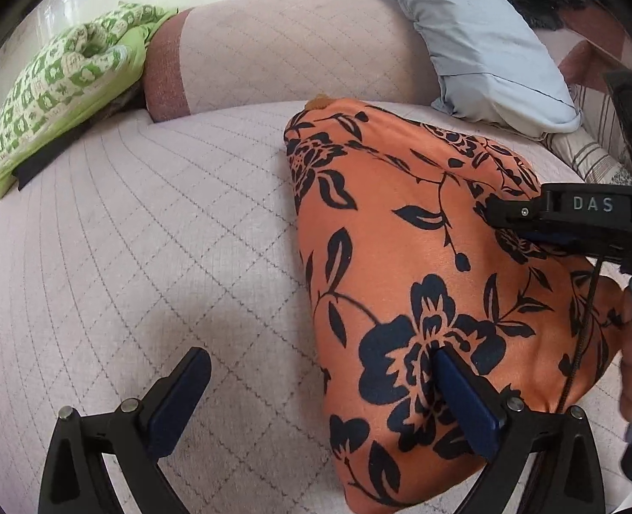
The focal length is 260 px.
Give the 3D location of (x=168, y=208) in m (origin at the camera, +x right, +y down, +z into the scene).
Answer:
(-0.128, -0.043, 0.200)

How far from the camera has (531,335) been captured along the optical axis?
0.099 meters

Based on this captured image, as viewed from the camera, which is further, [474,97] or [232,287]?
[474,97]

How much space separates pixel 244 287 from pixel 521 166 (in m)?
0.253

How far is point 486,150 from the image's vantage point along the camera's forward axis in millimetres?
193

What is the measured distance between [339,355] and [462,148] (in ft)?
0.708

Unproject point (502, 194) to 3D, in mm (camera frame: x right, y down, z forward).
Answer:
(148, -52, 165)

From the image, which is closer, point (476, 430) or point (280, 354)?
point (476, 430)

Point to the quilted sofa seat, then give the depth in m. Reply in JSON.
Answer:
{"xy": [149, 258], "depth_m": 0.169}

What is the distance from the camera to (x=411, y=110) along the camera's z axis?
341mm

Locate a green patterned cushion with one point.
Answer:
(64, 87)

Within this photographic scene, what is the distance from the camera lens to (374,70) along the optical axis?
0.349 m

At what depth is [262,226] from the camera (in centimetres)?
18.8

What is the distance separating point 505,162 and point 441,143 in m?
0.064

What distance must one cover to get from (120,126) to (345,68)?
404 millimetres

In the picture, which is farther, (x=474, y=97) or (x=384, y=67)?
(x=384, y=67)

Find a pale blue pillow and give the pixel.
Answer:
(490, 52)

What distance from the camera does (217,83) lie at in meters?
0.335

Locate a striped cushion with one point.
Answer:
(593,160)

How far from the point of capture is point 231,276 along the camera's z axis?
0.162 m

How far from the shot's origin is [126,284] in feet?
0.507
